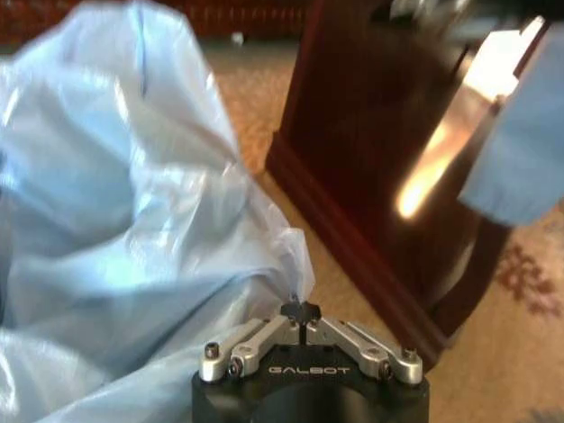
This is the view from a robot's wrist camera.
The difference in camera distance, the point at (358, 207) minus the point at (532, 186), is 0.219 metres.
The distance between the lens and the point at (501, 234) is 0.403 metres.
The distance between the camera and the point at (252, 146) comes out to 0.704 metres.
The point at (274, 331) has a depth from the camera of 0.141 metres.
The point at (517, 257) is at a depth of 0.795 metres.
